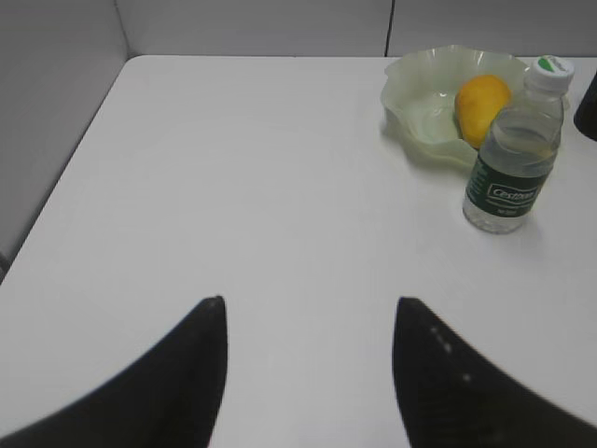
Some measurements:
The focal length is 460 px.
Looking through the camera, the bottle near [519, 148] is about 393 mm away.
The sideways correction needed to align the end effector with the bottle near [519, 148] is 183 mm right.
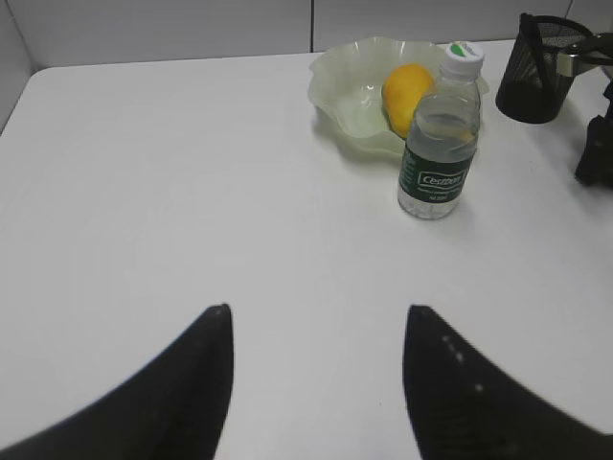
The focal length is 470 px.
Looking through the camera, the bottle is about 410 mm away.
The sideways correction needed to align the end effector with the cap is 117 mm right.
